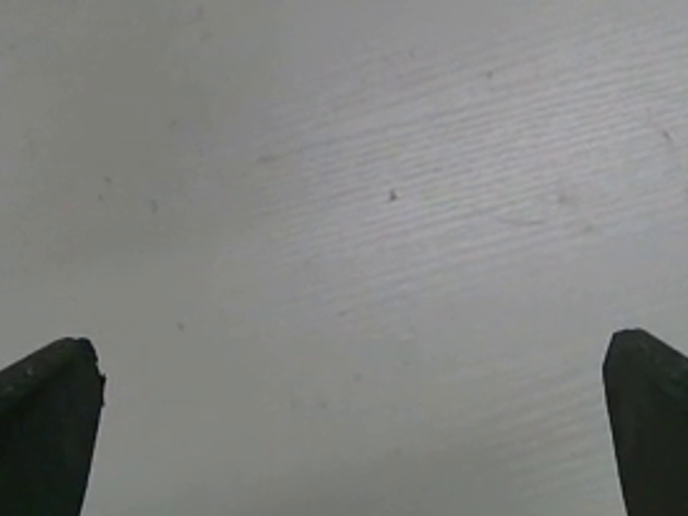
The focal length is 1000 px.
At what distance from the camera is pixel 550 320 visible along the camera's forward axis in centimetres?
34.2

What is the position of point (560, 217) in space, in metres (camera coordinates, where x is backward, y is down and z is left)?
(-0.344, -0.014, -0.076)

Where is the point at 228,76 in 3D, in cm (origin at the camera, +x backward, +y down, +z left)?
(-35.5, -6.5, 4.1)

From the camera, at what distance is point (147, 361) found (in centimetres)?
34.9

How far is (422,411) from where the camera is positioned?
1.123ft

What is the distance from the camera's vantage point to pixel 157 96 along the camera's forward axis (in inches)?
14.01

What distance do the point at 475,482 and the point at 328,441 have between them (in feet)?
0.169

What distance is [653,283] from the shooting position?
34.0 centimetres

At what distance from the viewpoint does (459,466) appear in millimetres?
340

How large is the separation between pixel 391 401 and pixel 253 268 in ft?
0.218

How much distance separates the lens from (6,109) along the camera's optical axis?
1.178 ft

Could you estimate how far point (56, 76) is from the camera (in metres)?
0.359

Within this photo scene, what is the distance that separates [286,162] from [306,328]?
5.9cm

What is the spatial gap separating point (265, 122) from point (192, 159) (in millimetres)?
29

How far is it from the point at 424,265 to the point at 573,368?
0.203 feet

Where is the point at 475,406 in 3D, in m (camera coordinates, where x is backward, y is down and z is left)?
(-0.341, 0.051, -0.045)

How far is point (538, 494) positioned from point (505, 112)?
0.434 ft

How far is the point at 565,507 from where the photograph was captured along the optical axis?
1.105 ft
